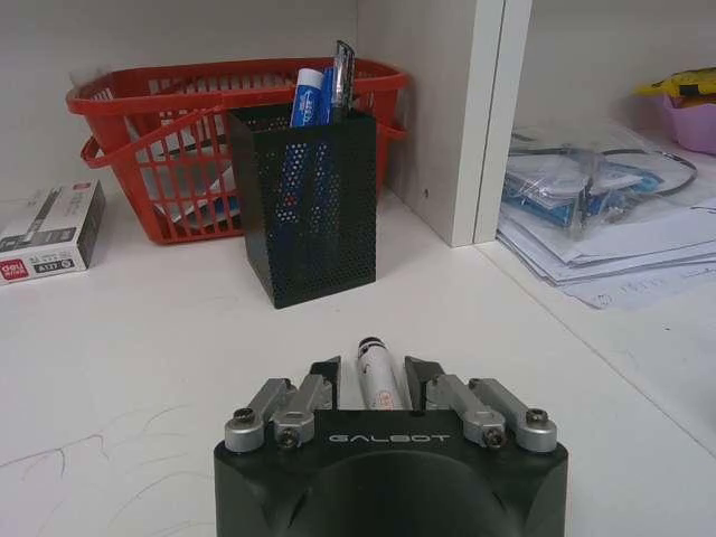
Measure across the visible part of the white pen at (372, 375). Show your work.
Physical span ≈ 1.8 cm
Edges: (358, 379), (394, 371)
Apparent span = √((394 - 358)² + (379 - 371)²) = 37 px
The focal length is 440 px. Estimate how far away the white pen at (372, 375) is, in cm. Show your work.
Distance = focal length · physical span / apparent span = 440 · 1.8 / 37 = 21.4 cm
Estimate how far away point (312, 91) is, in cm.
27.2
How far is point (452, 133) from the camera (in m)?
0.304
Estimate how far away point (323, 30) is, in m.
0.449
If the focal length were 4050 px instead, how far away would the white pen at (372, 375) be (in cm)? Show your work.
Distance = focal length · physical span / apparent span = 4050 · 1.8 / 37 = 197.0 cm
